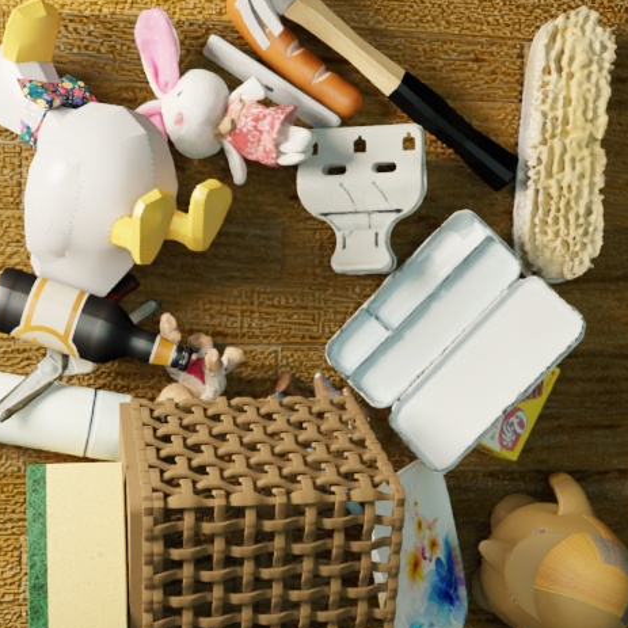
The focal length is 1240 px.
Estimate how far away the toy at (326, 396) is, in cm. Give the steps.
Edges: (274, 385), (373, 433)
Real size parallel to the image plane ≈ 10.8 cm
Apparent size = √((373 − 274)² + (433 − 385)²) = 110 px
Distance = focal length × real size / apparent size = 1240 × 10.8 / 110 = 121.7 cm
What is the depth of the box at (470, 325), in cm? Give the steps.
Edges: (517, 257), (370, 406)
Real size parallel to the image plane ≈ 20.2 cm
Apparent size = √((517 − 370)² + (406 − 257)²) = 209 px
Distance = focal length × real size / apparent size = 1240 × 20.2 / 209 = 119.8 cm
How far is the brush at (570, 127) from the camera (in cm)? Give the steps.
Edges: (574, 8), (555, 283)
Real size parallel to the image plane ≈ 27.7 cm
Apparent size = √((574 − 555)² + (283 − 8)²) = 276 px
Distance = focal length × real size / apparent size = 1240 × 27.7 / 276 = 124.4 cm
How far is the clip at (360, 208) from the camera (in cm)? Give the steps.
Edges: (360, 126), (360, 275)
Real size parallel to the image plane ≈ 14.5 cm
Apparent size = 275 − 126 = 149 px
Distance = focal length × real size / apparent size = 1240 × 14.5 / 149 = 120.7 cm
